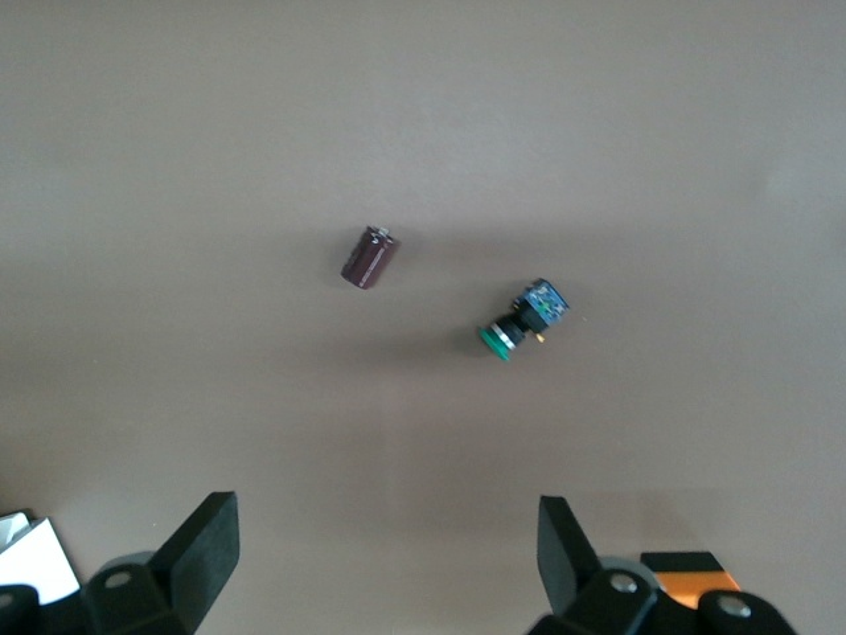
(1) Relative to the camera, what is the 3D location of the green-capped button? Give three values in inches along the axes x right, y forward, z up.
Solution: (3.5, 18.4, -0.1)
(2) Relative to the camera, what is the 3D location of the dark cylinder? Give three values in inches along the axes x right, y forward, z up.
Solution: (-2.0, 17.8, 2.2)
